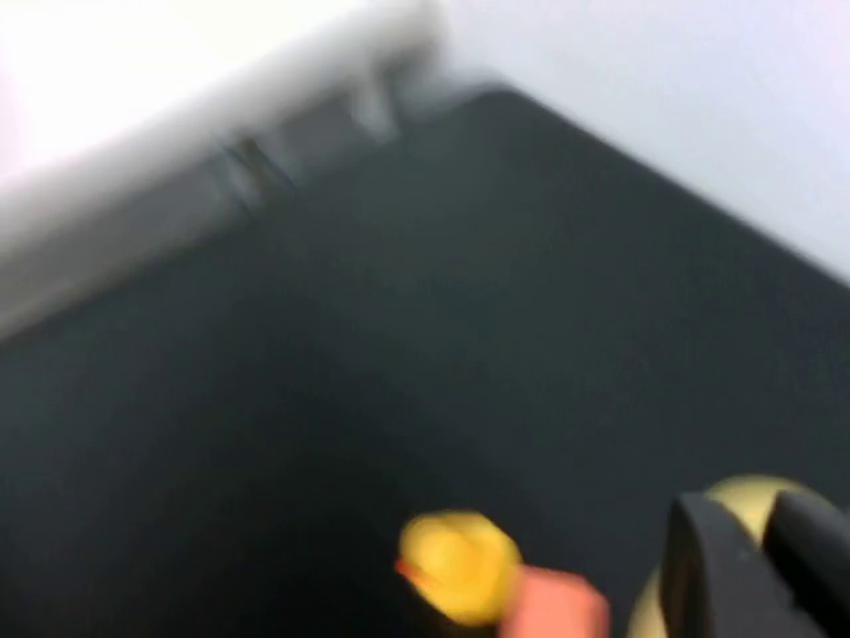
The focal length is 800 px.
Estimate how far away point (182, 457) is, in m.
0.47
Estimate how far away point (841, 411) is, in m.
0.42
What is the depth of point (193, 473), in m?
0.46
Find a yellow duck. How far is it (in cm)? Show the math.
Location: (461, 564)
Opposite edges: (408, 523), (510, 600)
Apparent size = √((510 − 408)² + (600 − 523)²) = 128 px
True size ≈ 6.5 cm
Distance = focal length × true size / apparent size = 800 × 6.5 / 128 = 40.6 cm
